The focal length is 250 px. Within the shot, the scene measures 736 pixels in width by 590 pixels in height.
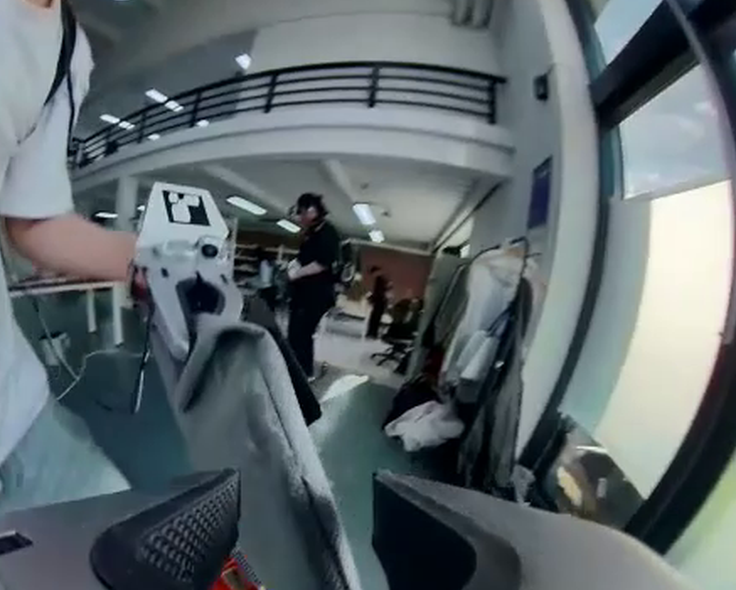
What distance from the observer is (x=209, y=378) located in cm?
15.1

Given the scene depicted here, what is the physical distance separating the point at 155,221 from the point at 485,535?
0.31 m

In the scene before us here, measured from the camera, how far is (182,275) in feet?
0.65

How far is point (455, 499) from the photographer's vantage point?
72 mm

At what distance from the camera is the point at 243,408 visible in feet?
0.45

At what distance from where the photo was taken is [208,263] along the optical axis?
22.8 centimetres

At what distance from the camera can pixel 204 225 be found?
23.1cm

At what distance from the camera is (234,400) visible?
14.0cm

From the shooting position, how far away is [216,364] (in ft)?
0.49

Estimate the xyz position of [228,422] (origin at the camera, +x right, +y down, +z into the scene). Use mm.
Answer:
(-91, 85, 139)

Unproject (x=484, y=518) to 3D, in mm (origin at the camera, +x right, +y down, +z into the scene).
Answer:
(40, 64, 59)

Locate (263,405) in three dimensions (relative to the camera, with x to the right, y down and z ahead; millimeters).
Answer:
(-60, 65, 132)

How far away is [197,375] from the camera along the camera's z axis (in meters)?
0.15
